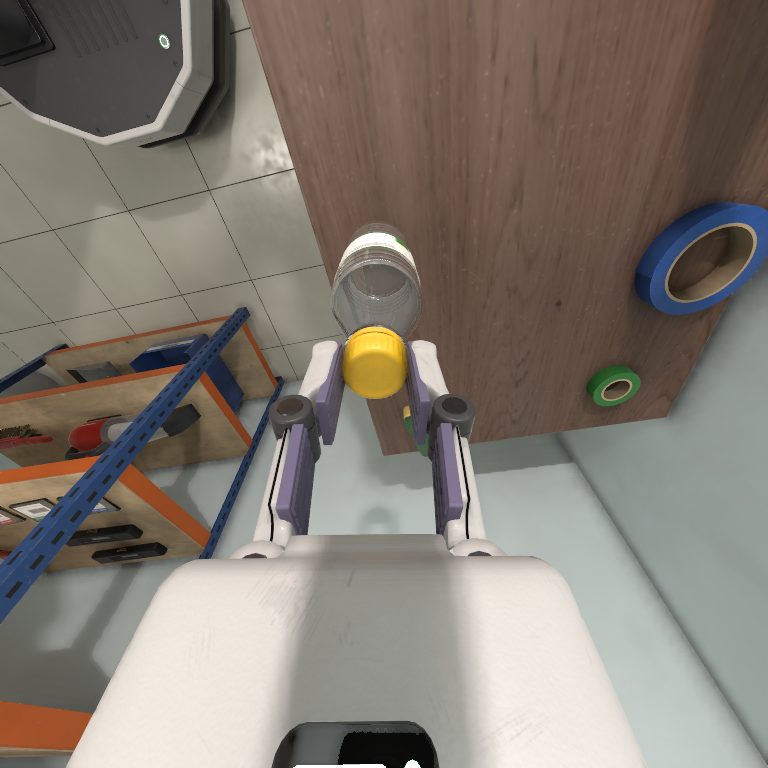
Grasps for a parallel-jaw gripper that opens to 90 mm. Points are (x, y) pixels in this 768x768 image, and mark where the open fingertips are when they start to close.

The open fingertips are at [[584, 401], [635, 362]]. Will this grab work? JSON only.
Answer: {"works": true}

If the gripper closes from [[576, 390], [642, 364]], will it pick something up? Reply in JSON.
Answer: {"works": true}

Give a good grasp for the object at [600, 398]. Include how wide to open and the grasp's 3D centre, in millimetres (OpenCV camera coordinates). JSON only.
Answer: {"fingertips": [[583, 400], [638, 365]], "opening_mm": 83, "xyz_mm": [335, 0, 440]}

